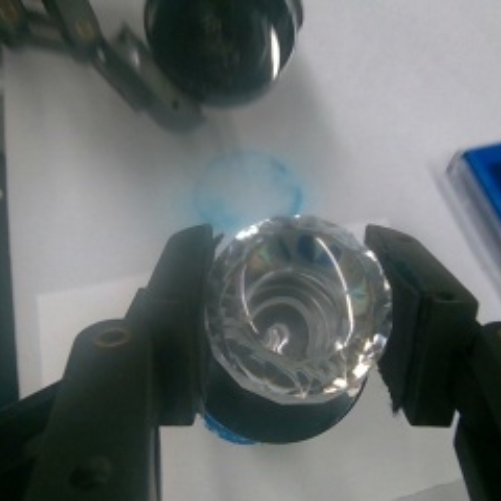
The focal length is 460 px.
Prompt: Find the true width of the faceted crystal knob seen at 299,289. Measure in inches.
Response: about 1.3 inches

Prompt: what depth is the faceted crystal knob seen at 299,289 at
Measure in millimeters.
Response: about 87 millimeters

